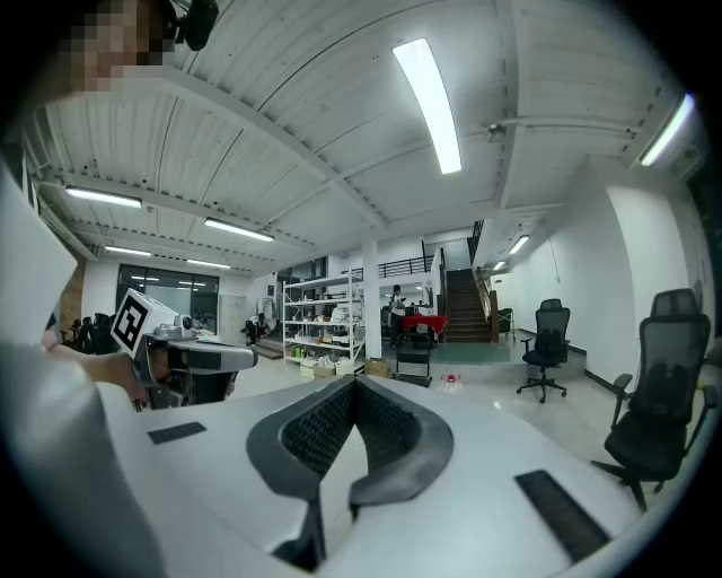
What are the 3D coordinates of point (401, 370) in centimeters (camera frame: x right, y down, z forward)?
(74.3, 138.1, 288.3)

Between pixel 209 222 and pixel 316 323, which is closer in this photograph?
pixel 209 222

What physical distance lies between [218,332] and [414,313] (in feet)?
21.22

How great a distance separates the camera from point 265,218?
8.578ft

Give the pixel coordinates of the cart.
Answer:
(415, 367)

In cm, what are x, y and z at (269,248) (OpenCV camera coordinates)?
(-230.9, -115.3, 398.0)

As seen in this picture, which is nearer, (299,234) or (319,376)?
(319,376)

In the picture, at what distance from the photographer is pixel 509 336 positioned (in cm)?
366.8

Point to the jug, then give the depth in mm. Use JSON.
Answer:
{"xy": [452, 379], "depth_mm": 1487}

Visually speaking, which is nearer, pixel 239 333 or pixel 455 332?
pixel 455 332

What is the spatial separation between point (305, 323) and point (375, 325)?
4.608 feet

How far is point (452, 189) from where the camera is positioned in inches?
79.06

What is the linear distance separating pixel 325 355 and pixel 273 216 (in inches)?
115.33

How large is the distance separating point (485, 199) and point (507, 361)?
257.1 centimetres

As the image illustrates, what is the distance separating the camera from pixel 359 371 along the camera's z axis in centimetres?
292.4

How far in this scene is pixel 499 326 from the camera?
3.51 meters

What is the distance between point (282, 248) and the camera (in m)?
4.10

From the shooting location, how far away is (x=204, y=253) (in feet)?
11.41

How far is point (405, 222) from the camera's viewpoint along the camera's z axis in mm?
2875
